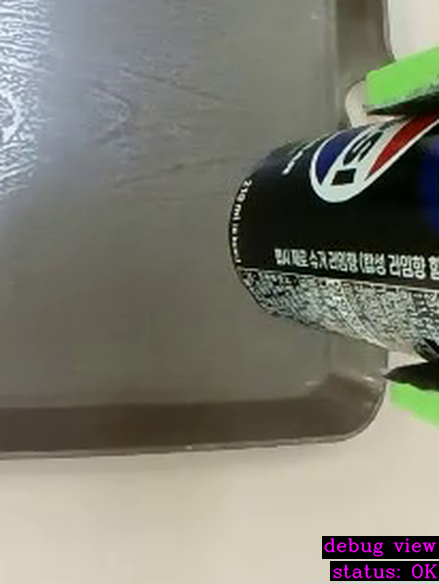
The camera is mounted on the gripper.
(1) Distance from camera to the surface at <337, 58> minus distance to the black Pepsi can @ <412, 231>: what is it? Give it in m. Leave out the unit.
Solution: 0.283
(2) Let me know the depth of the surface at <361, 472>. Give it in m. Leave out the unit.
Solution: 0.415
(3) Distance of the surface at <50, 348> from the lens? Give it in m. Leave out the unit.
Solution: 0.352
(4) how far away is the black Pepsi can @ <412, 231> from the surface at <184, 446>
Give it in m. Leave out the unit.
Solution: 0.255
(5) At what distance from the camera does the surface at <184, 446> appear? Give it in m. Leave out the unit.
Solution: 0.352
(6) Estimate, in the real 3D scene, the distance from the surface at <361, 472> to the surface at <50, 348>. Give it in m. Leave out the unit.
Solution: 0.185
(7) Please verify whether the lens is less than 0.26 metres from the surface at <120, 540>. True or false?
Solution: False
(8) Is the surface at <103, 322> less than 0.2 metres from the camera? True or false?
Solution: False
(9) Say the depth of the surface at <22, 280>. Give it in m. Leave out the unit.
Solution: 0.347
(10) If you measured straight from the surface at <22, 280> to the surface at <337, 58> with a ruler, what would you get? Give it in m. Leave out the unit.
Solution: 0.203
